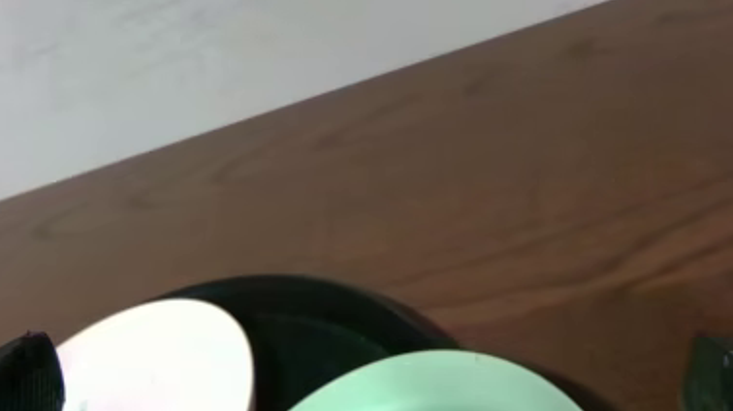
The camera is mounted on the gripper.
Q1. Distance from point (4, 70) to point (654, 171)? In mm, please. A rough figure will do. Format: JSON
A1. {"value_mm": 611}

Q2. Need depth of point (303, 20) from the camera. In mm, please. A rough figure will do. Format: JSON
A2. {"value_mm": 580}

Q3. Work out how far point (421, 167) is from the camera's viewpoint. In mm, please. A rough figure will do. Format: JSON
A3. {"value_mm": 454}

Q4. Depth estimate for point (654, 171), please. In mm, please. A rough figure will do. Format: JSON
A4. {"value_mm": 362}

